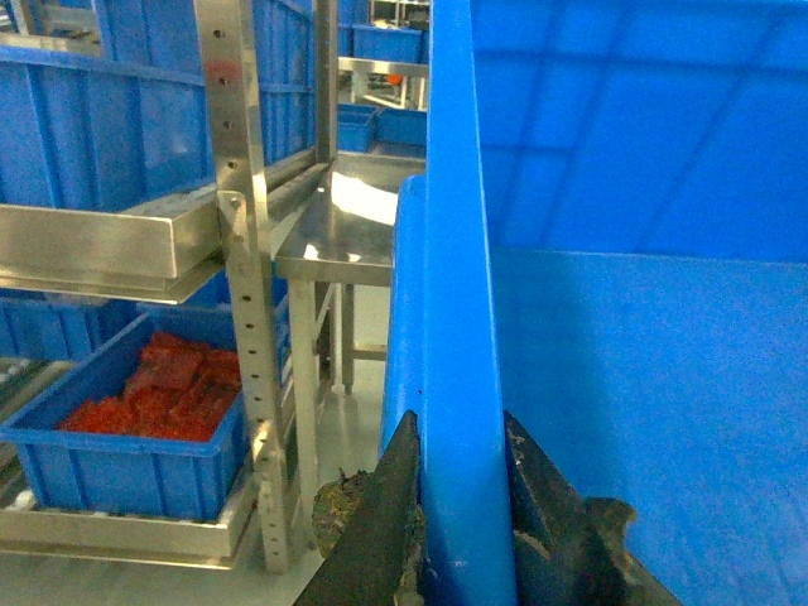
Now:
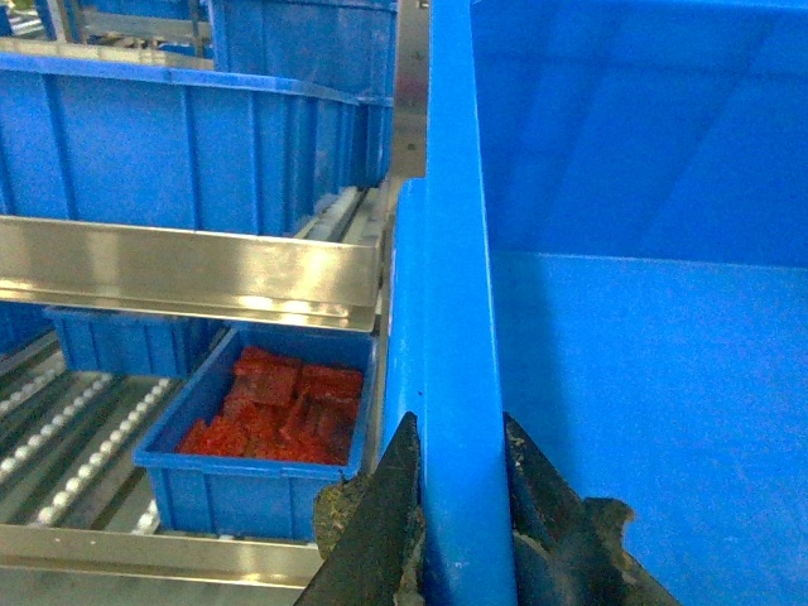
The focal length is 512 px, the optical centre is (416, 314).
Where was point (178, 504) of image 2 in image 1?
[48, 480]
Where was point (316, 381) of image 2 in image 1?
[219, 365]
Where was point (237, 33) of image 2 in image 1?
[118, 21]
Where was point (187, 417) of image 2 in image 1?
[76, 397]
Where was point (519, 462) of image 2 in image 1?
on the gripper
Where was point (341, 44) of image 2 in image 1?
hidden
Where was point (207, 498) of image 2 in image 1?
[75, 473]
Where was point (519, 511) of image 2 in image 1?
on the gripper
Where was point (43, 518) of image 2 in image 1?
out of view
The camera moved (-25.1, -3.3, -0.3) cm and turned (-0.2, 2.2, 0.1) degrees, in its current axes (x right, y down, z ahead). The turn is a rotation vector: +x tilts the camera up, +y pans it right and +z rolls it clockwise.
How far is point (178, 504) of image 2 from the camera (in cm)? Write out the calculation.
Match in image 1: (48, 480)
Lens distortion: small
Corrected for the turn = (48, 480) rotated by (0.2, -2.2, -0.1) degrees = (18, 484)
Parallax in x = 18 - 178 = -160 px
Pixels from centre = 18 - 416 = -398 px
Depth = (focal length * move right - pixels from centre * move ahead) / parallax = (512 * (-25.1) - (-398) * (-0.3)) / (-160) = (-12851.2 - 119.4) / (-160) = -12970.6 / (-160) = 81.1 cm
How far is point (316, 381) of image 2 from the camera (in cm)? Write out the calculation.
Match in image 1: (219, 365)
Lens distortion: small
Corrected for the turn = (219, 365) rotated by (0.2, -2.2, -0.1) degrees = (196, 364)
Parallax in x = 196 - 316 = -120 px
Pixels from centre = 196 - 416 = -220 px
Depth = (focal length * move right - pixels from centre * move ahead) / parallax = (512 * (-25.1) - (-220) * (-0.3)) / (-120) = (-12851.2 - 66) / (-120) = -12917.2 / (-120) = 107.6 cm
